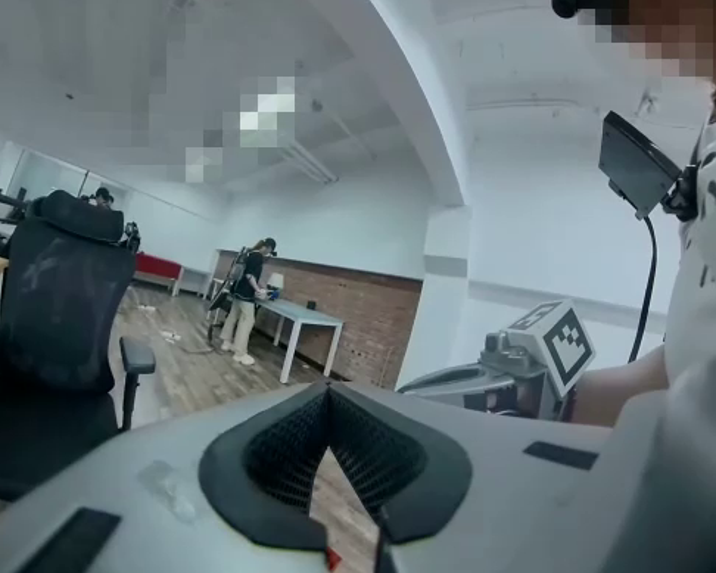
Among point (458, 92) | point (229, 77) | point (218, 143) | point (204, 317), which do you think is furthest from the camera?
point (204, 317)

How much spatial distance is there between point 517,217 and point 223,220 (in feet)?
21.28

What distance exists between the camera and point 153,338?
189.5 centimetres

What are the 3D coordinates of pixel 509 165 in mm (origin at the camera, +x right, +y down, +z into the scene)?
(1600, -1209, 1952)

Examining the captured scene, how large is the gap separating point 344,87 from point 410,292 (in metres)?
2.38

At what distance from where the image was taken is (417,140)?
133.2 centimetres

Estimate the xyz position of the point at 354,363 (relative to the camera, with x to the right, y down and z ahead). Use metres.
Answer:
(-0.032, 0.941, 2.681)

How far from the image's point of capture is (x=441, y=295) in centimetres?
212.6

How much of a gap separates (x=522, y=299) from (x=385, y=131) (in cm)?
243.4

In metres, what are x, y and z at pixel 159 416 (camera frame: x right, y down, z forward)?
(-1.201, 0.850, 0.965)

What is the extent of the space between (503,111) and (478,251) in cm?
152.2

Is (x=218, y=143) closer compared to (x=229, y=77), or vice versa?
(x=229, y=77)

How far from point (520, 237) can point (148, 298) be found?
223.18 inches

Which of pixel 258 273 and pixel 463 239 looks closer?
pixel 463 239

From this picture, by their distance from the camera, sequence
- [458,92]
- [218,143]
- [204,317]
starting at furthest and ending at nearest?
[204,317], [218,143], [458,92]

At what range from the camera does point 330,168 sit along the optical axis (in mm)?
3420

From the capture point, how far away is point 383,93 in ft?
3.29

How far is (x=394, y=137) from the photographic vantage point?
2.55m

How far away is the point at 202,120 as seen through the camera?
105.35 inches

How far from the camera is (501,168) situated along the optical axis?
1988 millimetres

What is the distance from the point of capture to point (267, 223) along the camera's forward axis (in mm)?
4108

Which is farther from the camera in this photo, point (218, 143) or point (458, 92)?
point (218, 143)

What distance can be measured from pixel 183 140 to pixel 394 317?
209.43 inches
